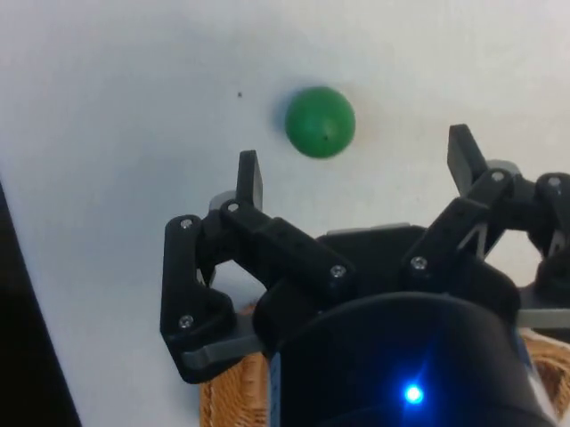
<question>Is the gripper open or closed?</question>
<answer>It is open.</answer>
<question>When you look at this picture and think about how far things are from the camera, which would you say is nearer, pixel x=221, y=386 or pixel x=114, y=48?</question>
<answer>pixel x=114, y=48</answer>
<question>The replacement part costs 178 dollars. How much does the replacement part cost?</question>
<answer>The replacement part costs 178 dollars.</answer>
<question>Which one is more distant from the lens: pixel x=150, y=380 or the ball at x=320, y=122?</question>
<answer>pixel x=150, y=380</answer>
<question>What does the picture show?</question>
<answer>It shows a black robot gripper above a white surface with a round green object and a woven basket.</answer>
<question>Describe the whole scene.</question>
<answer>A black two-fingered gripper with a glowing blue light reaches over a white surface. A round green object sits ahead of the fingers, and a brown woven basket is partly hidden beneath the gripper. A dark area runs along the left edge.</answer>
